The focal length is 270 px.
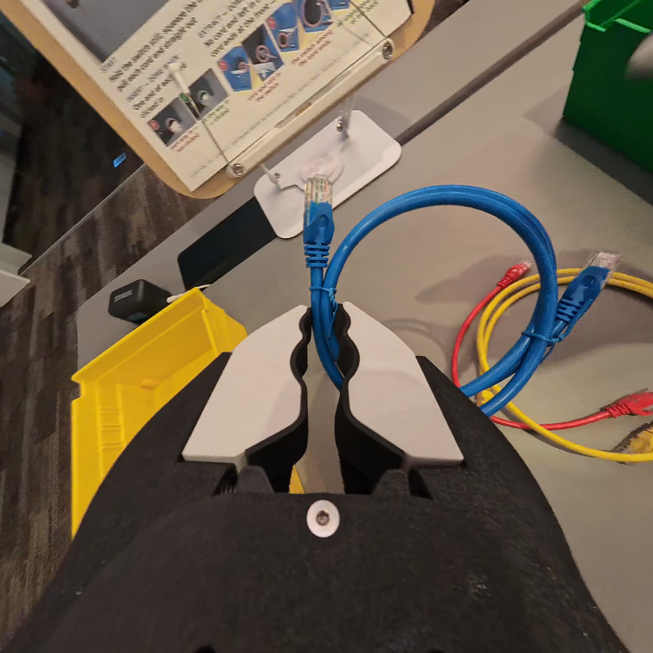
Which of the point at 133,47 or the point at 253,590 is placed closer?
the point at 253,590

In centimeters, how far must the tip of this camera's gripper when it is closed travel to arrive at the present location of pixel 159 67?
29.0

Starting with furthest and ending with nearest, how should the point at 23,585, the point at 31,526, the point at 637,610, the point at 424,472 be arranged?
the point at 31,526
the point at 23,585
the point at 637,610
the point at 424,472

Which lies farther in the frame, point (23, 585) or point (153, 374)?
point (23, 585)

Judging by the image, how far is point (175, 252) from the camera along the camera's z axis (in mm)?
529

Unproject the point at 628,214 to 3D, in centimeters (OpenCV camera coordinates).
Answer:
(30.4, -11.3, 27.5)

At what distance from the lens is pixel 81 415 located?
334mm

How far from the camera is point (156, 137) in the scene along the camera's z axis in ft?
0.91

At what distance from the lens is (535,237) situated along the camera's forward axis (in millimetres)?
124

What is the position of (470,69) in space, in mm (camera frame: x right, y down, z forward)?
(213, -382, 407)

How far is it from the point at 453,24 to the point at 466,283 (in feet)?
1.54

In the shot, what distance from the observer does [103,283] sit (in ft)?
6.46

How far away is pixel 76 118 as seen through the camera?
11.072 ft

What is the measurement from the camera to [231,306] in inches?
17.00

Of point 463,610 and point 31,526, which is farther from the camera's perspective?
point 31,526

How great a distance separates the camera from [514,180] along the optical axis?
0.33 metres

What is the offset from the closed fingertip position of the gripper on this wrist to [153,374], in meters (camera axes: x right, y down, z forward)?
(-0.257, 0.080, 0.266)

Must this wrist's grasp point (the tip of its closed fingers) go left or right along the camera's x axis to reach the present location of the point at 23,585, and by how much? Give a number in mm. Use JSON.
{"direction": "left", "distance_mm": 1518}

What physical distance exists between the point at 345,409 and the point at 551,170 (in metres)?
0.41

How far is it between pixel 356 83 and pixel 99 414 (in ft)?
1.59

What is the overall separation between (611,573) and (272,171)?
0.63m

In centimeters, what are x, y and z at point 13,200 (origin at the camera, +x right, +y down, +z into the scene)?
(-370.8, -148.8, 324.4)

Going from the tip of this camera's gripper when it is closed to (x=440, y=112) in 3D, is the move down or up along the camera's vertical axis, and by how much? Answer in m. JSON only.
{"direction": "up", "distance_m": 0.306}

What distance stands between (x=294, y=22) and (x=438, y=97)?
26.2 centimetres

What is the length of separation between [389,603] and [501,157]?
448 mm

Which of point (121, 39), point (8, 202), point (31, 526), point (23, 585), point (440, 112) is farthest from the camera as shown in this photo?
point (8, 202)

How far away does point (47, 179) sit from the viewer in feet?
10.14
